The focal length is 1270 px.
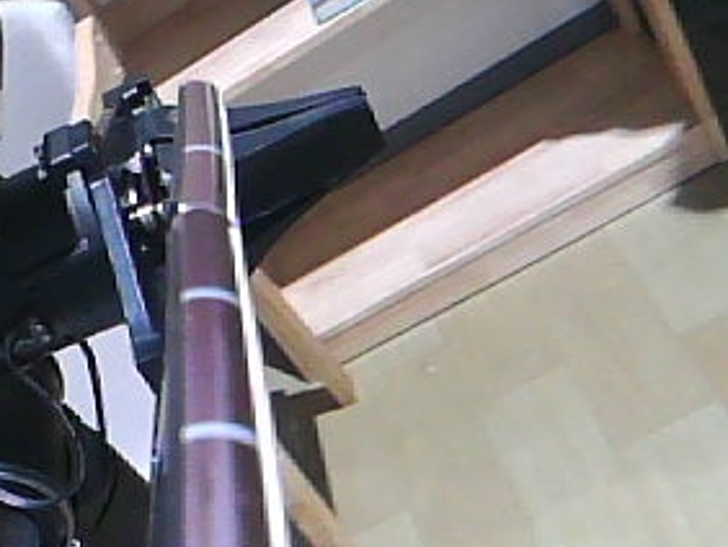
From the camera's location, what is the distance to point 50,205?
42.3 cm

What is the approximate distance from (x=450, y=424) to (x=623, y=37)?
618 mm

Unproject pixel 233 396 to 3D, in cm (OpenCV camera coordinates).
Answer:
(-1.1, 1.0, 10.8)

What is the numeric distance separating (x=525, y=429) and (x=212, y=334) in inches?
59.01

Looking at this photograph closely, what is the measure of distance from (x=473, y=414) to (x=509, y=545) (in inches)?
8.25

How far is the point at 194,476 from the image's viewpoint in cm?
9.6

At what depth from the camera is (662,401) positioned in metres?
1.53

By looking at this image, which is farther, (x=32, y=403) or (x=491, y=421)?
(x=491, y=421)

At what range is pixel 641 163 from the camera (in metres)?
1.72

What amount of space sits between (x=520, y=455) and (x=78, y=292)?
3.889 feet

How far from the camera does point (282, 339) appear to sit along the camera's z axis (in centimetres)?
163.0

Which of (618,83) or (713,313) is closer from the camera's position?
(713,313)

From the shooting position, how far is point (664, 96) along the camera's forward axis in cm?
176.7

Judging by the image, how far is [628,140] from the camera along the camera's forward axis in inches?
68.73

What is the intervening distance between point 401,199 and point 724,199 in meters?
0.43

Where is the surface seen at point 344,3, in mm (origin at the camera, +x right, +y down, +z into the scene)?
(-24, -301, 1466)

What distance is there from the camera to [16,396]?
473 millimetres

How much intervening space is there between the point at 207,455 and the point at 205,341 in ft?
0.06

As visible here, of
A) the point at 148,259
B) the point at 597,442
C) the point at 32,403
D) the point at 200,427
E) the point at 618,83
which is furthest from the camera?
the point at 618,83

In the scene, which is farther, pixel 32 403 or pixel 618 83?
pixel 618 83

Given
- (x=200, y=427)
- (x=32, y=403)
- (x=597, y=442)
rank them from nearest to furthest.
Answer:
(x=200, y=427) < (x=32, y=403) < (x=597, y=442)

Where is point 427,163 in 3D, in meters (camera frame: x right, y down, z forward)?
(0.090, -0.160, 1.916)

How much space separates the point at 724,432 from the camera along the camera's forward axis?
57.85 inches
